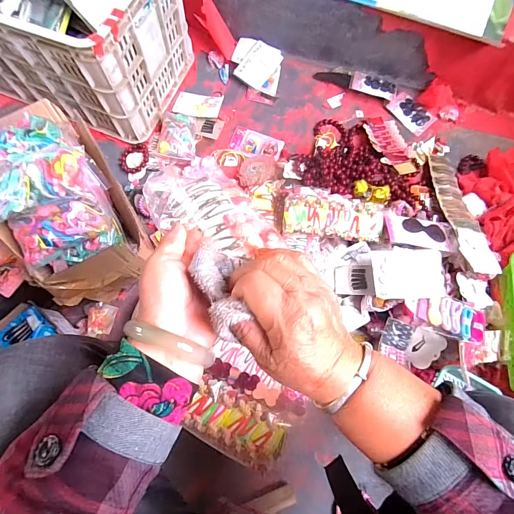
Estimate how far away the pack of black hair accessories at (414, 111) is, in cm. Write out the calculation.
Edges: (392, 97), (429, 128)
Real size ≈ 13.4 cm
Size in pixels = sqrt((429 - 392)^2 + (128 - 97)^2) = 48 px
Focal length ≈ 330 px
Depth = focal length * real size / size in pixels = 330 * 13.4 / 48 = 92.1 cm
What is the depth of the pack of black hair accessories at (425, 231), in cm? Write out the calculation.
Edges: (384, 223), (457, 242)
Real size ≈ 16.2 cm
Size in pixels = sqrt((457 - 384)^2 + (242 - 223)^2) = 75 px
Depth = focal length * real size / size in pixels = 330 * 16.2 / 75 = 71.3 cm
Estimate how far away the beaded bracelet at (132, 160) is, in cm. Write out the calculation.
Edges: (133, 144), (133, 174)
Real size ≈ 7.7 cm
Size in pixels = 174 - 144 = 30 px
Depth = focal length * real size / size in pixels = 330 * 7.7 / 30 = 84.7 cm
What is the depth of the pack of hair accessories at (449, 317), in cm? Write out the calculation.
Edges: (416, 304), (485, 330)
Real size ≈ 14.4 cm
Size in pixels = sqrt((485 - 416)^2 + (330 - 304)^2) = 74 px
Depth = focal length * real size / size in pixels = 330 * 14.4 / 74 = 64.2 cm
